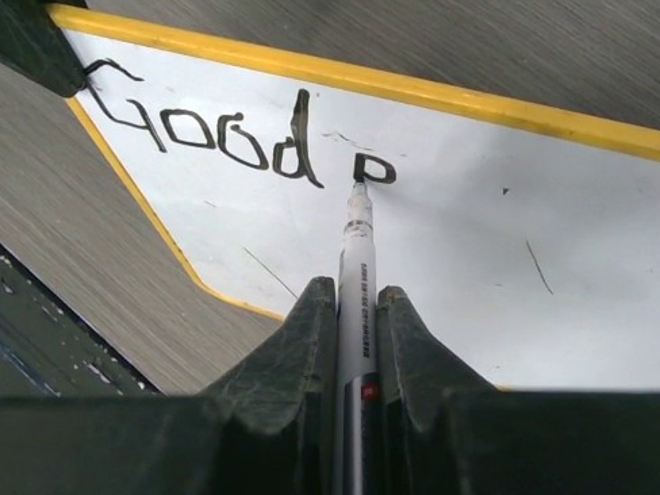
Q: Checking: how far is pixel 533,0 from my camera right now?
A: Approximately 0.298 m
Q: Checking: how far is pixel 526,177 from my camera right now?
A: Approximately 0.158 m
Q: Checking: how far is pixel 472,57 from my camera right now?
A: Approximately 0.313 m
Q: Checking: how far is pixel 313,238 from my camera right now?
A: Approximately 0.242 m
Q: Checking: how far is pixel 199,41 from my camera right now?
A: Approximately 0.166 m
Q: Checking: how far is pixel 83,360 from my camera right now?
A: Approximately 0.437 m
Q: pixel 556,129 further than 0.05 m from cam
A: Yep
